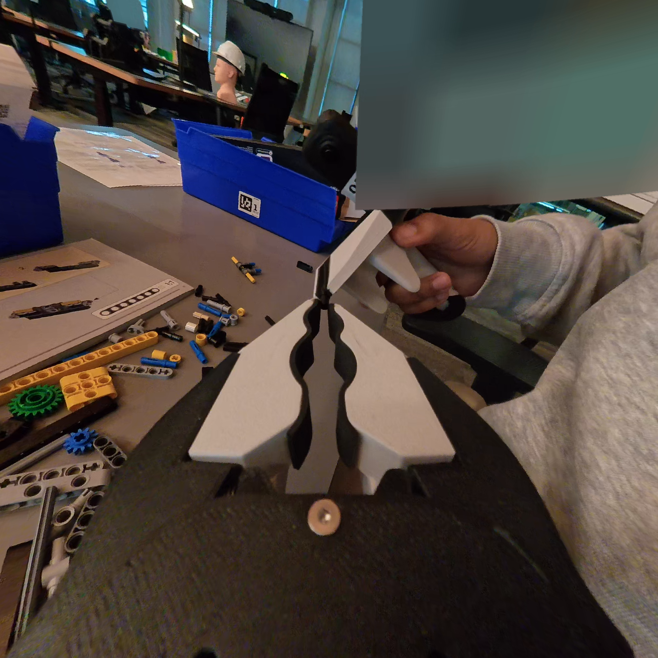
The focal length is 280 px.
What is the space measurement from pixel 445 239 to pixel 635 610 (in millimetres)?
203

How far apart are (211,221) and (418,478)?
463 mm

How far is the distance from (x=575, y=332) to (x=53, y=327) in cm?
37.7

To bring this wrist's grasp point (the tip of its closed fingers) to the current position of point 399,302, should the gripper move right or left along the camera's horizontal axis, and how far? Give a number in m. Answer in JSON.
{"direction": "right", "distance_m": 0.061}

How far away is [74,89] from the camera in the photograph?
3.724 metres

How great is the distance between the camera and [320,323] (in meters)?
0.124

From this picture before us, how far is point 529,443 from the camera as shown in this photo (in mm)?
165

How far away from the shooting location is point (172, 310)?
9.98 inches

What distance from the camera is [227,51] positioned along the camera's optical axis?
2187mm

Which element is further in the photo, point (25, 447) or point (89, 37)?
point (89, 37)

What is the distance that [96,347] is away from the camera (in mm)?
201

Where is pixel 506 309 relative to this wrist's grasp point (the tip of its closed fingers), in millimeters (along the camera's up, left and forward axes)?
(4, -172, 114)

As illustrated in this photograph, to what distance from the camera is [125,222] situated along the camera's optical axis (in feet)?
1.132

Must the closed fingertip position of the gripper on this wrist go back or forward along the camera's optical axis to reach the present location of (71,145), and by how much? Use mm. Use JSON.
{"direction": "forward", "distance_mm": 333}

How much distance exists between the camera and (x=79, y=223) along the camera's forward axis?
31.2cm

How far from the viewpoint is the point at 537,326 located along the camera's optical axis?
0.274m

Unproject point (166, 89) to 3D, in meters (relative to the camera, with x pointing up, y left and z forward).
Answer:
(1.531, 1.039, 1.763)

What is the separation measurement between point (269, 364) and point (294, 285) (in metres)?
0.276

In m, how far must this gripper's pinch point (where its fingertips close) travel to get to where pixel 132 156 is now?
0.638

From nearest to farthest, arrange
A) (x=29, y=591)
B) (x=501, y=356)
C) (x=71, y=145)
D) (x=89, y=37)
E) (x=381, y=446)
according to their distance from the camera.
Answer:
1. (x=381, y=446)
2. (x=29, y=591)
3. (x=501, y=356)
4. (x=71, y=145)
5. (x=89, y=37)

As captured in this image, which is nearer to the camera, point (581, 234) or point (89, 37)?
point (581, 234)

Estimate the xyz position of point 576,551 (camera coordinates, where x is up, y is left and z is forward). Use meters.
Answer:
(-0.094, -0.105, 0.117)

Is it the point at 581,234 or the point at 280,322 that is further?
the point at 581,234

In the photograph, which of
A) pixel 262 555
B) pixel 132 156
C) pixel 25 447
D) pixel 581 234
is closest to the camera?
pixel 262 555

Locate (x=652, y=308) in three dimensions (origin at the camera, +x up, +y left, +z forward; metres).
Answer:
(0.011, -0.181, 0.154)

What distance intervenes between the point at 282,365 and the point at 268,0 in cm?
770.4

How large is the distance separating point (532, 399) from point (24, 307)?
0.366 meters
